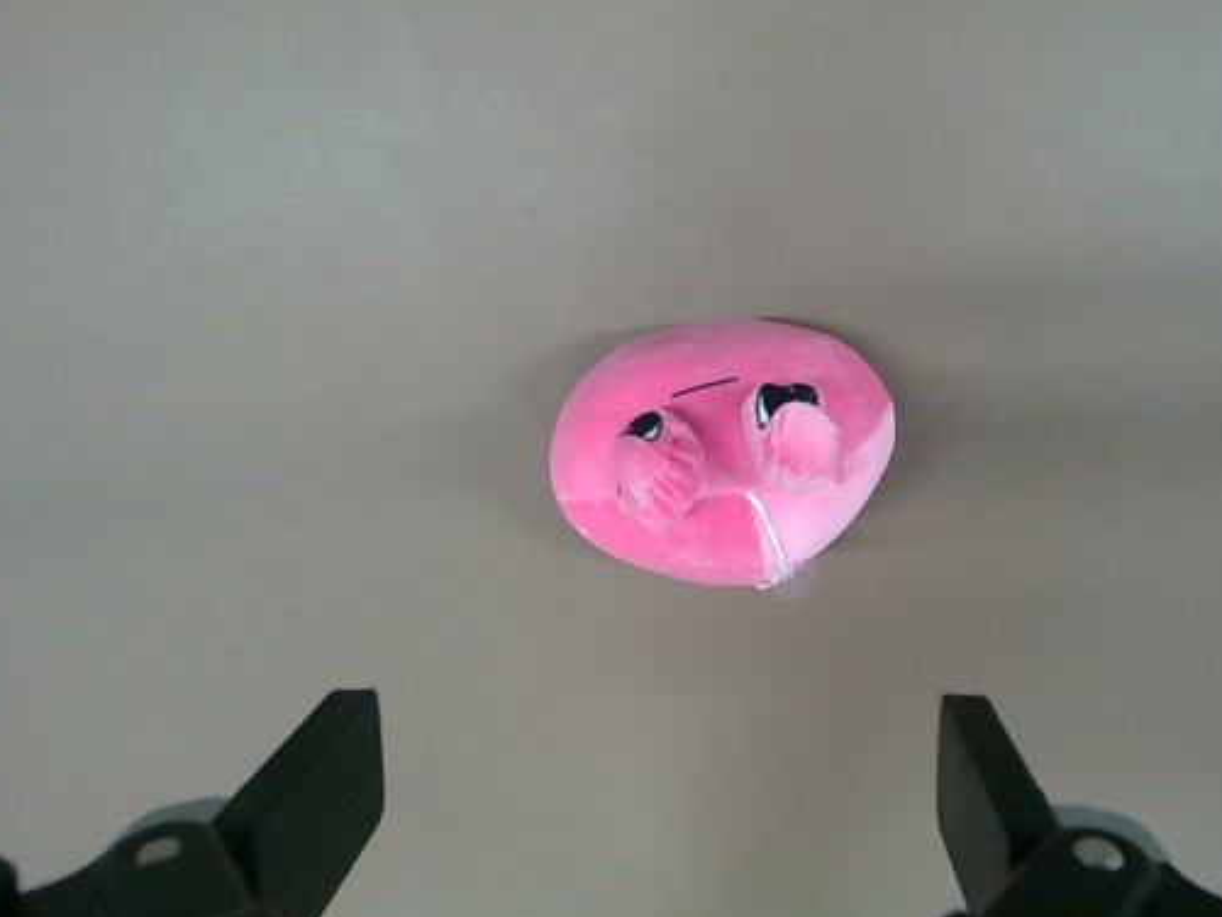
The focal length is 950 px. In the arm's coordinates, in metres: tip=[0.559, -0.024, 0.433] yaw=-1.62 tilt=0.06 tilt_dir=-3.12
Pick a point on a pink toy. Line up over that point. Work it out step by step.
Pink toy: pixel (720, 449)
Where the gripper would land: (695, 439)
Offset right in the picture ≈ 0.011 m
Offset up in the picture ≈ -0.007 m
Picture right, in the arm's axes = (cos(yaw), sin(yaw)) = (cos(-1.62), sin(-1.62)) = (-0.049, -0.999)
Picture up, in the arm's axes = (-sin(yaw), cos(yaw)) = (0.999, -0.049)
Move = offset right × picture right + offset up × picture up = 0.011 × (-0.049, -0.999) + (-0.007) × (0.999, -0.049) = (-0.008, -0.011) m
Goal = tip + move = (0.559, -0.024) + (-0.008, -0.011) = (0.551, -0.035) m
Distance to move = √((-0.008)² + (-0.011)²) = 0.014 m
Already lined up (within 0.02 m)? 0.014 < 0.02, so yes
